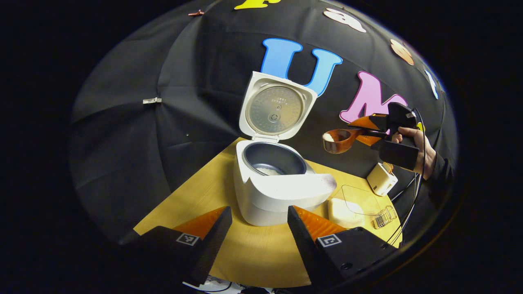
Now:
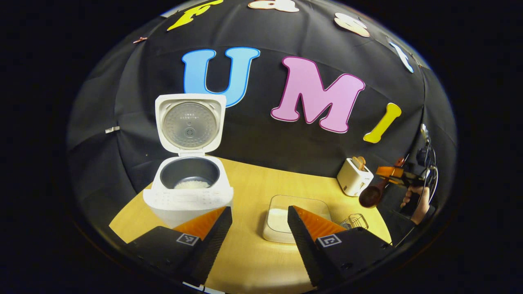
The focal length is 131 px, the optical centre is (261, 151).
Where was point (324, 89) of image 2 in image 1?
[381, 103]
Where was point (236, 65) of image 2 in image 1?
[321, 65]
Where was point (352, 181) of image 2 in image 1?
[381, 182]
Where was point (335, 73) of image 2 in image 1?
[390, 92]
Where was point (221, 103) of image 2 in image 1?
[313, 96]
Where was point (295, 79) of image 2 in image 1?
[364, 90]
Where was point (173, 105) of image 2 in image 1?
[269, 86]
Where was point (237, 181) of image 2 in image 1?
hidden
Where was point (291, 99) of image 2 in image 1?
[357, 106]
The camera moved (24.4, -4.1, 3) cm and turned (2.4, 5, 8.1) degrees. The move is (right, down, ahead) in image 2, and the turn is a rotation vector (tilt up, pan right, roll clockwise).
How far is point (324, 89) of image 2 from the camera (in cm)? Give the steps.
Match in image 1: (381, 103)
Lens distortion: too large to triangulate
Depth by eye ≈ 40.3 cm
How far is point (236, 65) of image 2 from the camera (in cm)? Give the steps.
Match in image 1: (321, 65)
Lens distortion: too large to triangulate
Depth by eye ≈ 38.4 cm
